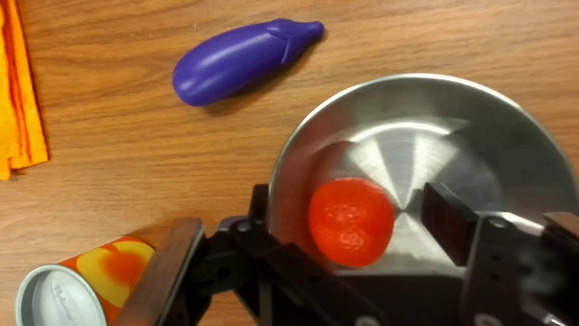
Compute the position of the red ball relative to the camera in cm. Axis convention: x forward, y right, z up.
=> 16.2, 2.9, -2.0
